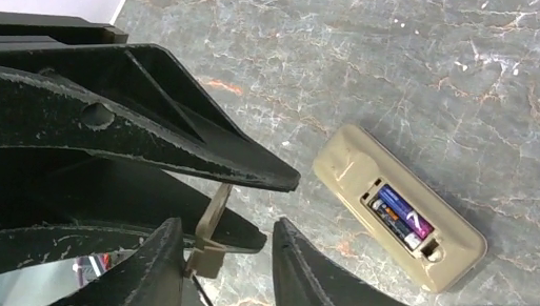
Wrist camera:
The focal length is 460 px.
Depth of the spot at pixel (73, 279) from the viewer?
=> ~576 millimetres
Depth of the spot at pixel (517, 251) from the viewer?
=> ~279 millimetres
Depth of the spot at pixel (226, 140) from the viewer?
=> ~171 millimetres
